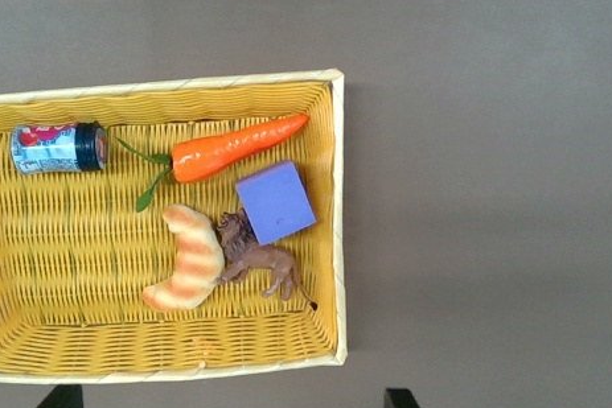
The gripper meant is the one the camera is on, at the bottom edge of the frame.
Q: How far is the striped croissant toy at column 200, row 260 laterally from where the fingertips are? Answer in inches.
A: left: 2.3in
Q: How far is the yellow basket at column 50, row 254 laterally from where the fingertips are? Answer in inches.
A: left: 8.9in
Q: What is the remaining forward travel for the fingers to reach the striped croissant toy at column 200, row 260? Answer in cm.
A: 35.3cm
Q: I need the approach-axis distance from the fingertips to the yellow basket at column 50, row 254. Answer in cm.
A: 38.7cm
